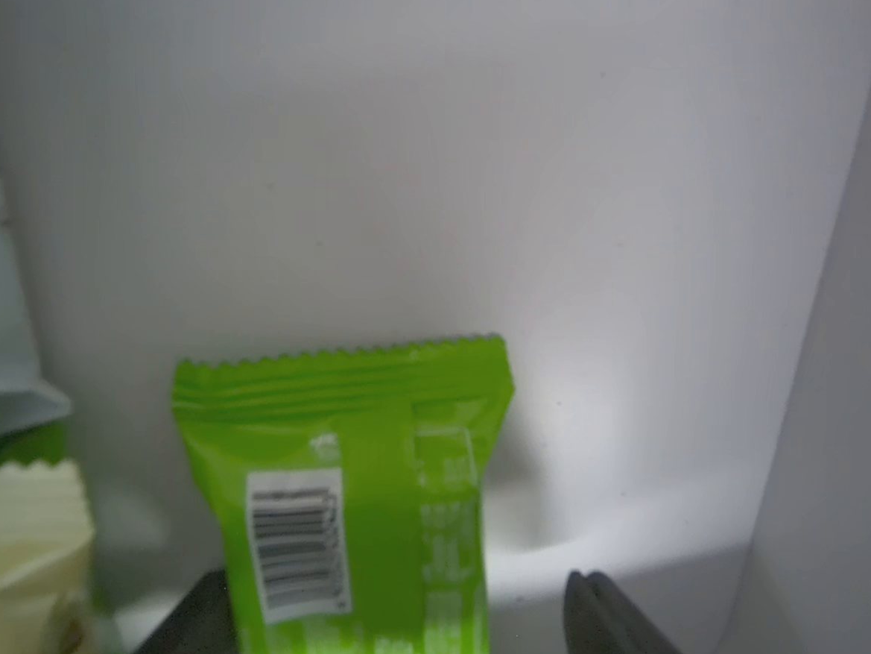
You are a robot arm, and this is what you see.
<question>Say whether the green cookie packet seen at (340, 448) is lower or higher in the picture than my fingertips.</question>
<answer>Higher</answer>
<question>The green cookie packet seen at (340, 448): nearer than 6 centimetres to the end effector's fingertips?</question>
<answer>Yes</answer>
